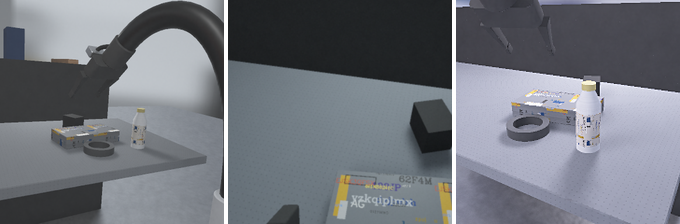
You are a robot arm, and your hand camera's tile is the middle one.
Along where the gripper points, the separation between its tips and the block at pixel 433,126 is 23 centimetres.
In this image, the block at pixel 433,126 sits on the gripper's right.
